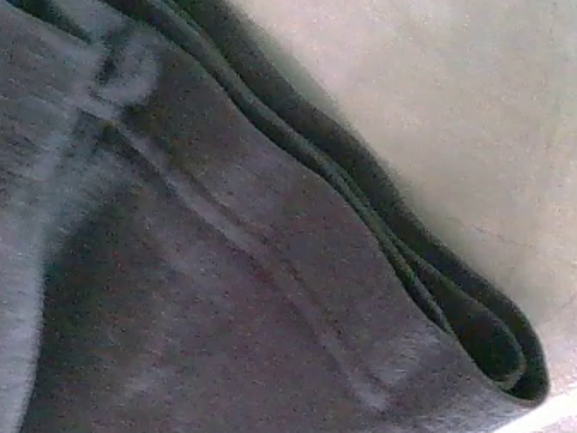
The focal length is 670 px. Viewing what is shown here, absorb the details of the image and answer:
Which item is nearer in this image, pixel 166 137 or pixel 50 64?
pixel 50 64

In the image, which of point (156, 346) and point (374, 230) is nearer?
point (374, 230)

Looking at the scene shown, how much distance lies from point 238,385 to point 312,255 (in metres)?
0.04

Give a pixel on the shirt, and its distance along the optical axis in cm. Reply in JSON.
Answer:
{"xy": [199, 284], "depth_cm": 13.5}

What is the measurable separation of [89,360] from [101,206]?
0.04 m

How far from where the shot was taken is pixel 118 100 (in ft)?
0.39

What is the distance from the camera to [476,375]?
0.11m

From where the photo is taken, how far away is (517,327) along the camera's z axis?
122mm

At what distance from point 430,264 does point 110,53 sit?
66mm

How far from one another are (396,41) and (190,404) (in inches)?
3.44

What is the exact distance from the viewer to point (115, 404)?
0.504 ft

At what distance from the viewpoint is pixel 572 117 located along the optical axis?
109 mm

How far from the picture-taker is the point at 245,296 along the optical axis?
131 millimetres

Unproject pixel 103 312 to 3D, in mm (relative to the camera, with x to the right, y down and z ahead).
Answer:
(-40, 21, 144)

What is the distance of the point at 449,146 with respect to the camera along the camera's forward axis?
116mm

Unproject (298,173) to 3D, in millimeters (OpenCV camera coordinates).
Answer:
(2, -7, 117)

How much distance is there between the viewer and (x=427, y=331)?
11.3cm

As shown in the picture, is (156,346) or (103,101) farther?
(156,346)
